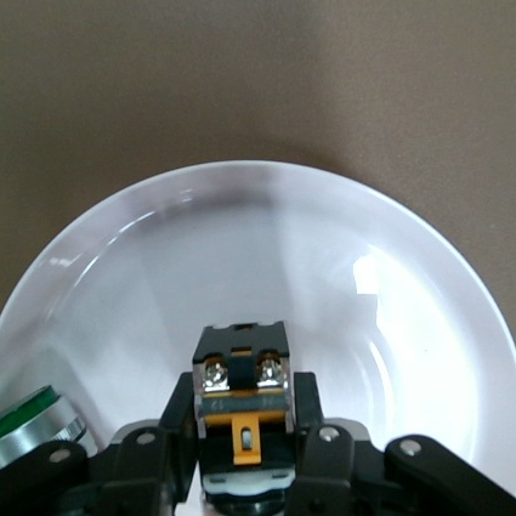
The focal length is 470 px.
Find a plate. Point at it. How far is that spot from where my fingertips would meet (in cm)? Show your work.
Where the fingertips would meet: pixel (247, 397), depth ≈ 16.4 cm
Plate: pixel (222, 243), depth ≈ 16.0 cm
Ahead = object depth - fingertip depth = 16.0 - 16.4 = -0.4 cm
Right of the fingertips ≈ -0.8 cm
Down from the fingertips ≈ -5.4 cm
Total distance = sqrt(ahead^2 + right^2 + down^2) = sqrt((-0.4)^2 + (-0.8)^2 + (-5.4)^2) = 5.5 cm
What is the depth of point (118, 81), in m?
0.165
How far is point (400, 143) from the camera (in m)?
0.165
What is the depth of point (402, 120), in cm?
16.5
